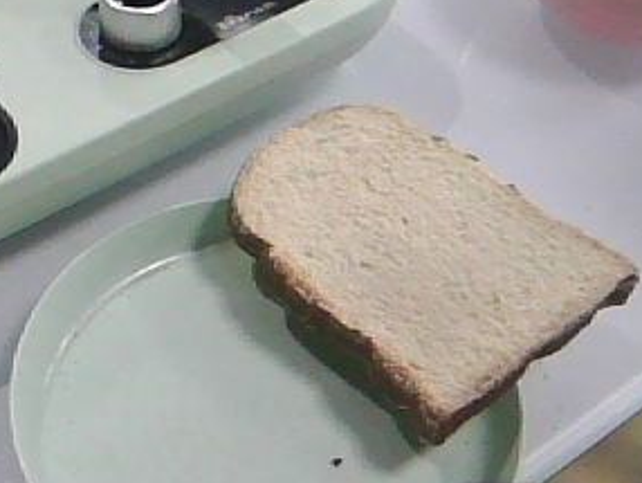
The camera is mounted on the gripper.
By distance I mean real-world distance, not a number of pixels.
The spot at pixel x=537, y=448 and the spot at pixel x=616, y=353 are 6 centimeters apart.
Of the spot at pixel x=625, y=64 and the spot at pixel x=537, y=448, the more distant from the viewpoint is the spot at pixel x=625, y=64.
Depth-wise, of the spot at pixel x=582, y=133 and the spot at pixel x=115, y=277, the nearer is the spot at pixel x=115, y=277.
The picture puts the spot at pixel x=616, y=353 at a depth of 46 centimeters.
The distance from the camera to the spot at pixel x=452, y=445 is 41 centimeters.
The distance from the camera to the spot at pixel x=387, y=138 is 46 centimeters.
